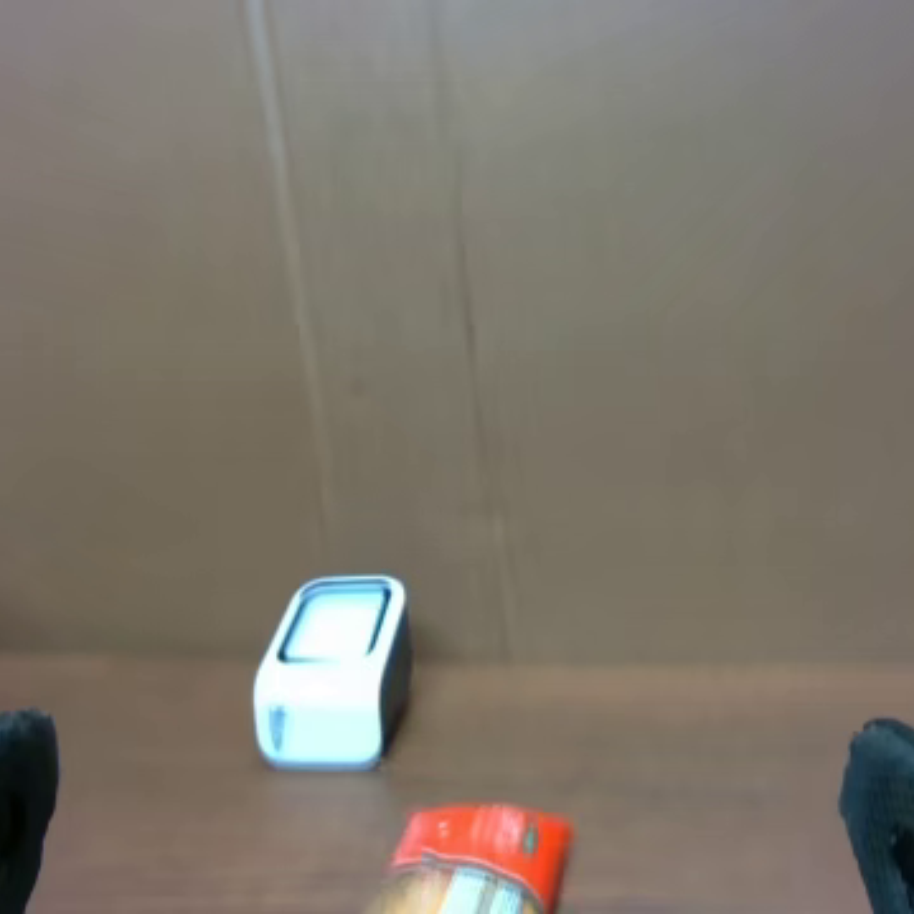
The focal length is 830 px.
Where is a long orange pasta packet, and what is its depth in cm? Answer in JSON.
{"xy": [481, 854], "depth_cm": 38.7}
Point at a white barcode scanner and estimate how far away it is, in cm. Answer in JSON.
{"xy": [336, 668], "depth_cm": 54.9}
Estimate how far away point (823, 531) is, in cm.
58.4
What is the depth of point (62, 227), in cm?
71.3
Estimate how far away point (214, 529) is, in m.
0.735
